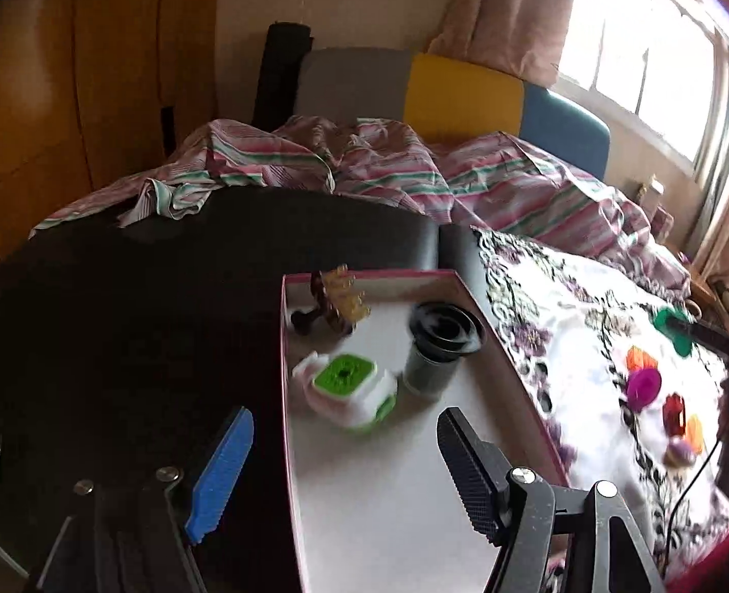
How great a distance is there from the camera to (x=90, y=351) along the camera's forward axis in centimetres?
23.6

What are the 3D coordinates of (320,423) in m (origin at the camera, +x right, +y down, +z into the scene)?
(-0.032, 0.094, 0.219)

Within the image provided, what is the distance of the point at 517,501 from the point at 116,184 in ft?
2.98

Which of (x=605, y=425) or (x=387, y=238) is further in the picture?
(x=387, y=238)

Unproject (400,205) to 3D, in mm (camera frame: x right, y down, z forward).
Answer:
(72, -179, 599)

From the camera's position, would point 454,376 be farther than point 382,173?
No

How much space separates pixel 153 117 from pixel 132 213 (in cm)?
73.5

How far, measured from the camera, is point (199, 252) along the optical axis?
0.38m

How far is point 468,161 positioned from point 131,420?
837 mm

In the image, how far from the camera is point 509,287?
0.39m

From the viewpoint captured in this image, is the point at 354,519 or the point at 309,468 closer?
the point at 354,519

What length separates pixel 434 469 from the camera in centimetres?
20.0

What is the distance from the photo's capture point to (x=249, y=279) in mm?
349

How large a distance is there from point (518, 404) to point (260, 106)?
1232 mm

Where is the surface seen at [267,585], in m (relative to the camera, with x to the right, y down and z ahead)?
(-0.058, 0.178, 0.126)

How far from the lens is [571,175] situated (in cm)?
64.1

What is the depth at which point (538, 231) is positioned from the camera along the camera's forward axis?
0.64 metres

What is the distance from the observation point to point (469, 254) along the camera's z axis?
1.459 feet

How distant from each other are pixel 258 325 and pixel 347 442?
14.9cm

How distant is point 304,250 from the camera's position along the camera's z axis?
40.7 centimetres

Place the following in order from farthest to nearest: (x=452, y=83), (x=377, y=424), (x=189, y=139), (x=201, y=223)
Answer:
1. (x=452, y=83)
2. (x=189, y=139)
3. (x=201, y=223)
4. (x=377, y=424)

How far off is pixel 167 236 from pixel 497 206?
683 mm

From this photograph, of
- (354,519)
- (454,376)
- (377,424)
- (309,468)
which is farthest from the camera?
(454,376)
